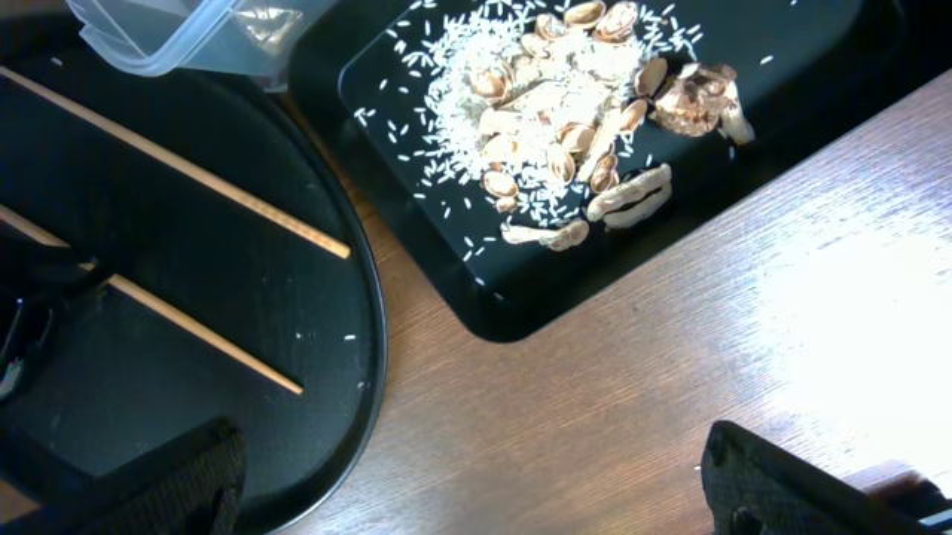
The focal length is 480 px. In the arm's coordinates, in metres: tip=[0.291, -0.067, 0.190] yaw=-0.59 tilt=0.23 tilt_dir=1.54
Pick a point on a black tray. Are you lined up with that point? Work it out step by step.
Black tray: pixel (857, 51)
Spot straight below the gripper: (514, 250)
Error right in the image: about 0.166 m
Error up in the image: about 0.105 m
Image right, in the arm's axes = (cos(yaw), sin(yaw)) = (cos(-0.59), sin(-0.59)) = (0.831, -0.556)
Image up, in the arm's axes = (-sin(yaw), cos(yaw)) = (0.556, 0.831)
Move = error right * image right + error up * image up = 0.166 * (0.831, -0.556) + 0.105 * (0.556, 0.831) = (0.196, -0.005) m
Goal = tip + move = (0.291, -0.067) + (0.196, -0.005) = (0.487, -0.072) m
Distance to move = sqrt(0.196^2 + (-0.005)^2) = 0.196 m
Lined up (within 0.02 m)? 0.196 >= 0.02, so no
